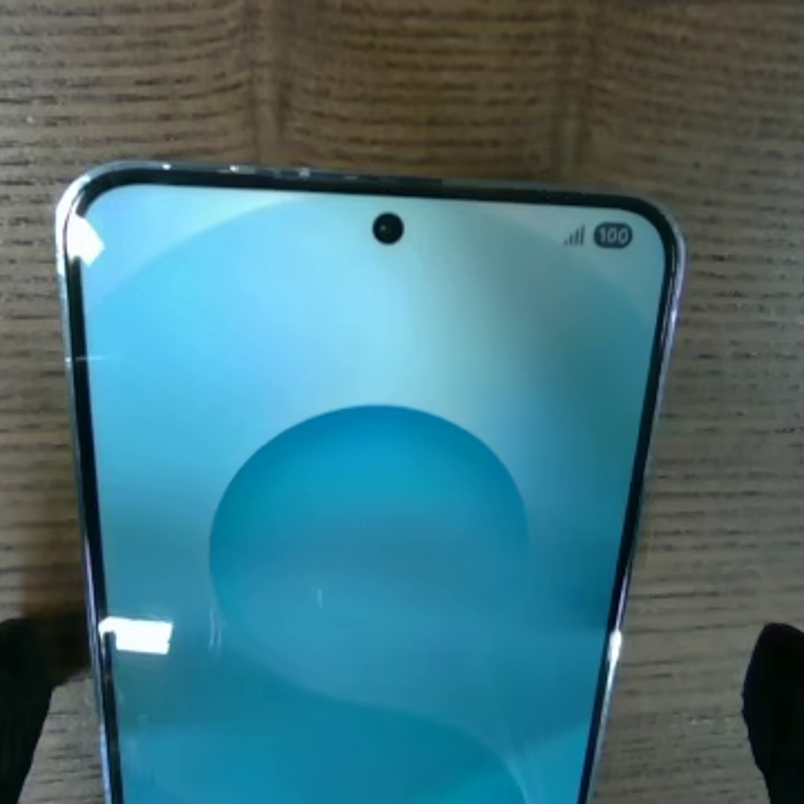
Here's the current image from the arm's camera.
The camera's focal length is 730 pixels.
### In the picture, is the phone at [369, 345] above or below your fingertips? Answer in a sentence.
The phone at [369, 345] appears above the fingertips in the picture.

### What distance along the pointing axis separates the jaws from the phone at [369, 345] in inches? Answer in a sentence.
The phone at [369, 345] is 0.3 inches ahead.

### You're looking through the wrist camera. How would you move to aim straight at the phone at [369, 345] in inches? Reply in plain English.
Needs 0.1 inches to the left and 1.6 inches up to point at the phone at [369, 345].

